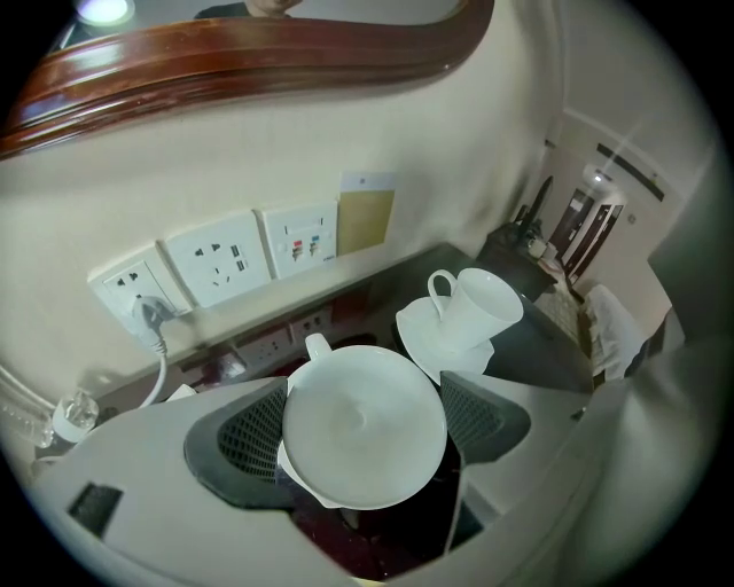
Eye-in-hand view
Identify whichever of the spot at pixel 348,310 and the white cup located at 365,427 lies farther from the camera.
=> the spot at pixel 348,310
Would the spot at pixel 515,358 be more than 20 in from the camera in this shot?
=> no
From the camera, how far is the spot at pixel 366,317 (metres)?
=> 0.254 m
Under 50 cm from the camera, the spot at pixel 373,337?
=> yes
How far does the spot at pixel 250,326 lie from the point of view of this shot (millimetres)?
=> 215 mm
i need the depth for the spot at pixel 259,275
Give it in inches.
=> 7.3 in
